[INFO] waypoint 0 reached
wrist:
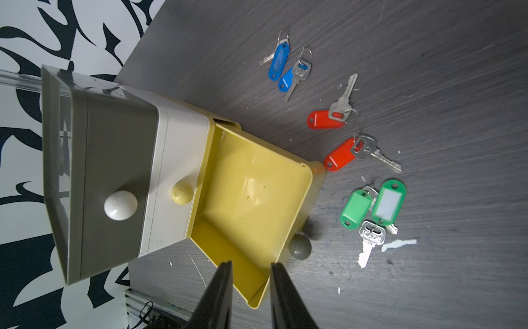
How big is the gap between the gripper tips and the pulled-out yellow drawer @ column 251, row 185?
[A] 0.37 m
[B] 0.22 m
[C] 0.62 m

B

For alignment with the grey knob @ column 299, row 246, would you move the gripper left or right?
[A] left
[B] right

B

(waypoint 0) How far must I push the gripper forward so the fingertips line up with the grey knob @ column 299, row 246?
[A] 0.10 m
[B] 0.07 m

A

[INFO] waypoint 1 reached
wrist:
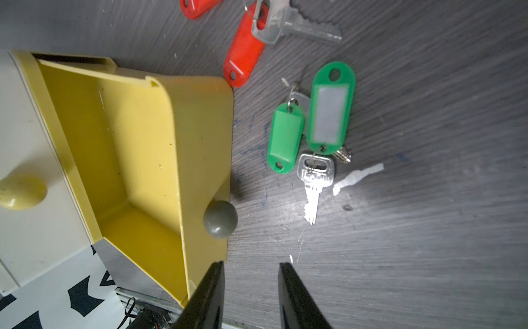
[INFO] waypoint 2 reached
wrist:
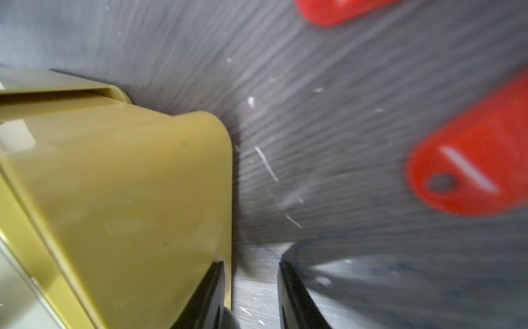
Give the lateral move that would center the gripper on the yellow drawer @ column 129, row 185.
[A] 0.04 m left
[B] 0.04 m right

A

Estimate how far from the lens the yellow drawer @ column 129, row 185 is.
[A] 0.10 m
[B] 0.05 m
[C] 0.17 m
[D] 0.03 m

B

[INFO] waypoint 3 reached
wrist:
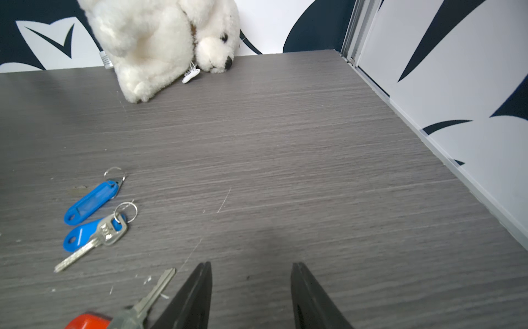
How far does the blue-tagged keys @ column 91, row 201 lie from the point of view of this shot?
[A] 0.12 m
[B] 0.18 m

B

